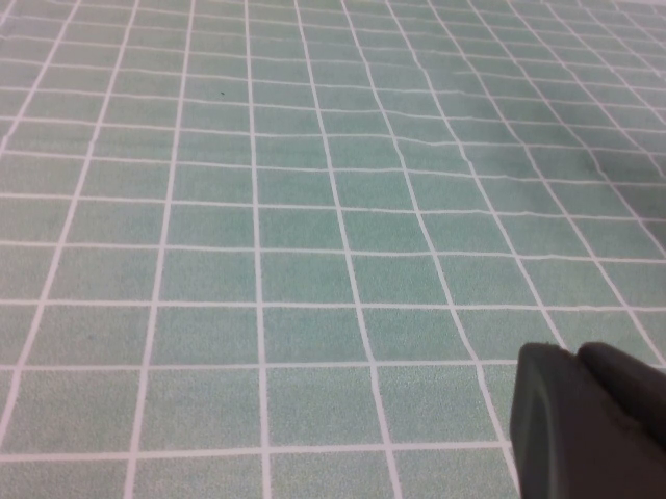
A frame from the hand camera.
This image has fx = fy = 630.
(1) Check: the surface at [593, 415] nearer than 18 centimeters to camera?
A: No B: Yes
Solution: B
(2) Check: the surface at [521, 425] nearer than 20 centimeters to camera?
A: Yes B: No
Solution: A
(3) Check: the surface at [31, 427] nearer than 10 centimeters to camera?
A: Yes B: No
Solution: B
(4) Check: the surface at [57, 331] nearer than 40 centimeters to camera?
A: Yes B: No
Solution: A
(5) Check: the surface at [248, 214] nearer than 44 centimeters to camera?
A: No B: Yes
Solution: B
